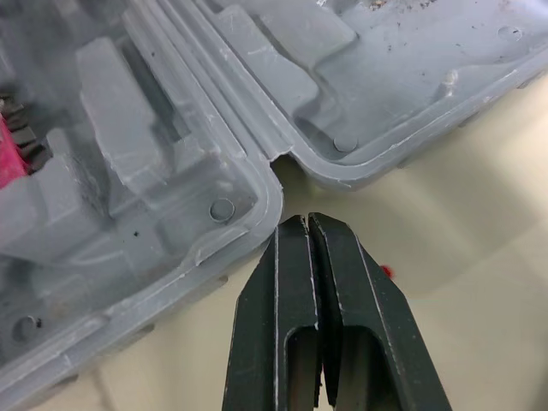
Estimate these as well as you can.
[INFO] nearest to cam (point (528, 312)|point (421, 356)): point (421, 356)
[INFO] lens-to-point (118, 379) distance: 9.0 cm
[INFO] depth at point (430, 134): 9.9 cm
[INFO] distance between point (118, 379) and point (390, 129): 10.5 cm
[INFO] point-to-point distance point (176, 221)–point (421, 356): 7.9 cm
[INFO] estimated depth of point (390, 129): 10.2 cm
